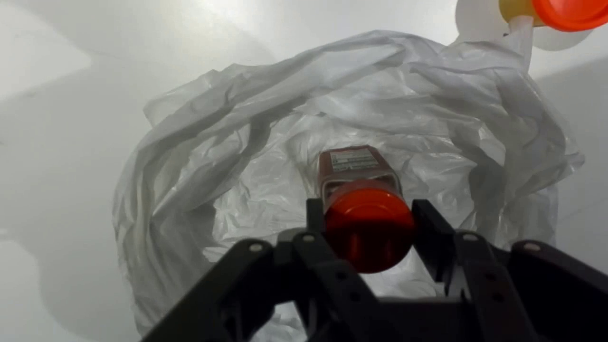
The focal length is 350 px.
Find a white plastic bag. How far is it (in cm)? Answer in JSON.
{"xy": [397, 93], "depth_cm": 24.7}
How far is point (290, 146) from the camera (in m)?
0.26
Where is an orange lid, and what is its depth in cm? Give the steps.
Location: (368, 215)
Edge pixels: (332, 196), (405, 255)
Size in pixels = sqrt((405 - 332)^2 + (255 - 196)^2) = 94 px
Real size ≈ 4.3 cm
Distance from the camera = focal length * real size / size in pixels = 350 * 4.3 / 94 = 16.0 cm
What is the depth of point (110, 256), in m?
0.30
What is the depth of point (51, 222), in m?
0.29
